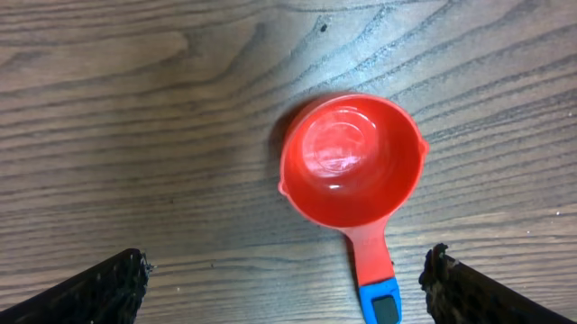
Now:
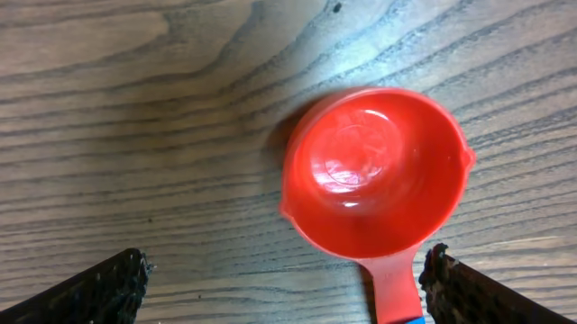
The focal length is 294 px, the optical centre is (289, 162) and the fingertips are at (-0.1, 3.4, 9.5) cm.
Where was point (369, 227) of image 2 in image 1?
[350, 204]
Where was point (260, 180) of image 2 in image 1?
[263, 167]
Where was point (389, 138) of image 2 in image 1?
[367, 132]
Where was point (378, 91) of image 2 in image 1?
[354, 96]
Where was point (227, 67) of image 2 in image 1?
[235, 76]
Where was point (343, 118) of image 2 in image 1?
[328, 117]
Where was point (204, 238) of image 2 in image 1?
[216, 216]
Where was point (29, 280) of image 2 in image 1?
[69, 252]
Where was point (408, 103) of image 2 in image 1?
[379, 106]
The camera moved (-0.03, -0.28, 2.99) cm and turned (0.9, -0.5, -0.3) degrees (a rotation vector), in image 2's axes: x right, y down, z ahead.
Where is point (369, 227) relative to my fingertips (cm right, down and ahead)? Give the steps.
In image 1: (350, 204)
Lens distortion: small
Without the rotation = (350, 204) rotated by (-0.9, 0.5, 0.3) degrees = (353, 209)
Disparity in y = 209 − 227 = -18 px
Pixels from centre = 209 − 162 = 47 px
Depth = (focal length × move down − pixels from centre × move ahead) / disparity = (294 × (-0.28) − 47 × 2.99) / (-18) = (-82.32 − 140.53) / (-18) = -222.85 / (-18) = 12.4 cm
Right of the camera = (x − centre x) × depth / focal length = (369 − 289) × 12.4 / 294 = 3.4 cm
Down from the camera = (y − centre y) × depth / focal length = (227 − 162) × 12.4 / 294 = 2.7 cm
From the fingertips = (right, down, depth) − fingertips = (3.4, 2.7, 12.4) − (-0.1, 3.4, 9.5) = (3.5, -0.7, 2.9) cm
Between the fingers? no
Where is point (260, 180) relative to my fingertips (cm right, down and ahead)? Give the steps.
In image 1: (263, 167)
Lens distortion: small
Without the rotation = (263, 167) rotated by (-0.9, 0.5, 0.3) degrees = (266, 171)
Disparity in y = 171 − 180 = -9 px, too small to triangulate
Depth by eye ≈ 13.3 cm
Right of the camera = (x − centre x) × depth / focal length = (260 − 289) × 13.3 / 294 = -1.3 cm
Down from the camera = (y − centre y) × depth / focal length = (180 − 162) × 13.3 / 294 = 0.8 cm
From the fingertips = (right, down, depth) − fingertips = (-1.3, 0.8, 13.3) − (-0.1, 3.4, 9.5) = (-1.2, -2.6, 3.8) cm
Between the fingers? no
